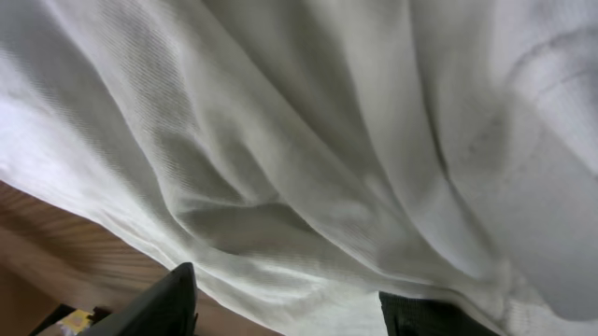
Q1. What is the two-direction offset between the gripper axis and the cloth near 329,147? Reply in plain English.
A1. 0.8 centimeters right and 4.6 centimeters up to line up with the cloth near 329,147.

